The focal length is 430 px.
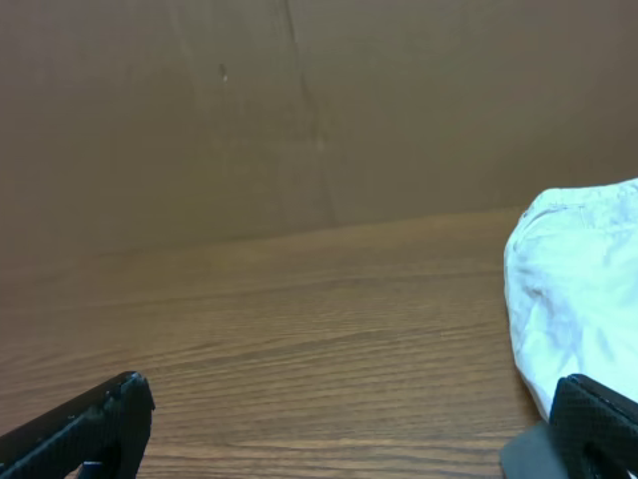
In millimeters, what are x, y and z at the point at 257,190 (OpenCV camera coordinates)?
(-88, -71, 639)

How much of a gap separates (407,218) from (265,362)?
317mm

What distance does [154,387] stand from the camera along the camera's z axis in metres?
0.404

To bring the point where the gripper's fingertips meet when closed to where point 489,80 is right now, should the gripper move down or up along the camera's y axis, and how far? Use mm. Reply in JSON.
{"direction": "up", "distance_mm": 230}

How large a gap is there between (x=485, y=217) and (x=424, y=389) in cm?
31.6

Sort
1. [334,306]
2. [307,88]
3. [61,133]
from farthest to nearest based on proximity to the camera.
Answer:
[61,133] > [307,88] > [334,306]

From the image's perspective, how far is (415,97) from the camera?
0.540 meters

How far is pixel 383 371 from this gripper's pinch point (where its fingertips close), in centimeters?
27.8

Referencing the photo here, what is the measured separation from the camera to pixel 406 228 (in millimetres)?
596

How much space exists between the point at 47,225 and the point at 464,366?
0.687m

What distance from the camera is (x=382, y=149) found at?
58.1 cm

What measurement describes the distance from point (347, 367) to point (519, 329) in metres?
0.144

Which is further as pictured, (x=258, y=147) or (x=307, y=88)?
(x=258, y=147)

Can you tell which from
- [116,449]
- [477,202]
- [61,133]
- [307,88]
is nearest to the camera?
[116,449]

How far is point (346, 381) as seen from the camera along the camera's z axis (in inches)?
14.02

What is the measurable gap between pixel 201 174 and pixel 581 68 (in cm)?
51.9

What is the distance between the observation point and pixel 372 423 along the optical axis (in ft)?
1.027

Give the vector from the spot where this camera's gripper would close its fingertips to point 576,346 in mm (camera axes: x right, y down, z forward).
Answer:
(154, 33, 163)

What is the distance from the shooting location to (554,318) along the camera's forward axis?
29.1 cm

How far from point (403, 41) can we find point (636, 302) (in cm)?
38.2

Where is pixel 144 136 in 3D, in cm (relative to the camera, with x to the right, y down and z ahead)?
(-24.3, -14.5, 62.2)

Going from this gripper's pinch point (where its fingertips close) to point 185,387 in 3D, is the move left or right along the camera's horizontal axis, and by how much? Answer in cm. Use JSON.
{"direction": "left", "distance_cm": 12.5}

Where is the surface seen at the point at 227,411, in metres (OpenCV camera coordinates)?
(-0.073, 0.140, 0.355)

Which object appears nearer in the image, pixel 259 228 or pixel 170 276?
pixel 170 276

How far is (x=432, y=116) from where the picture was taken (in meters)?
0.548

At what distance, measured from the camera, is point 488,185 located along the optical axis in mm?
582

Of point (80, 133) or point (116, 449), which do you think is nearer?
point (116, 449)
